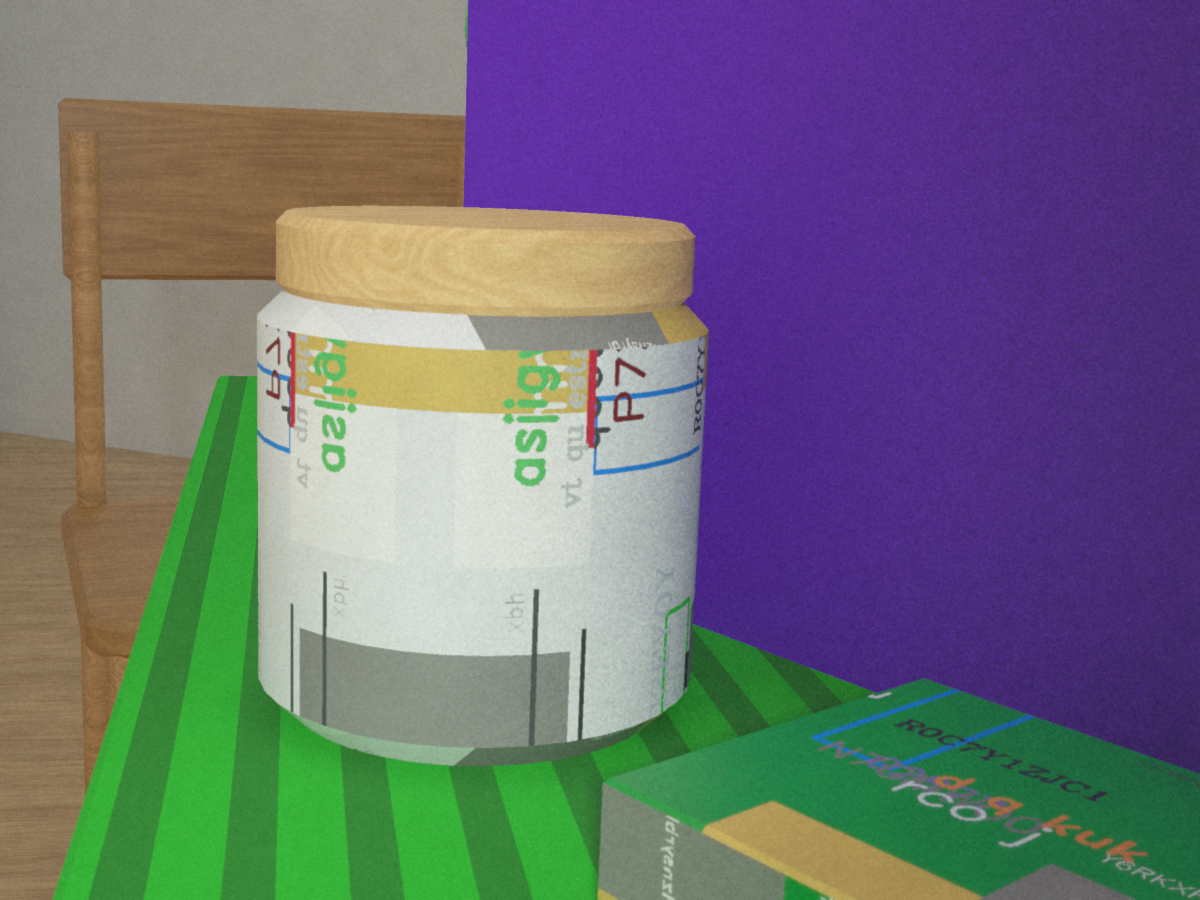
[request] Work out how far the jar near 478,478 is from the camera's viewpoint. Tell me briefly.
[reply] The camera is separated from the jar near 478,478 by 266 millimeters.
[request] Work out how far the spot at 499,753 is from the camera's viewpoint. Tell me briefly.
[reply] The camera is separated from the spot at 499,753 by 279 millimeters.
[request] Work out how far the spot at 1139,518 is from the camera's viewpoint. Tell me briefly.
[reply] The camera is separated from the spot at 1139,518 by 278 millimeters.
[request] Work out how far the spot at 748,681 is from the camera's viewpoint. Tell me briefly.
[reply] The camera is separated from the spot at 748,681 by 333 millimeters.
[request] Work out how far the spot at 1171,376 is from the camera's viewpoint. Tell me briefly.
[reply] The camera is separated from the spot at 1171,376 by 271 millimeters.
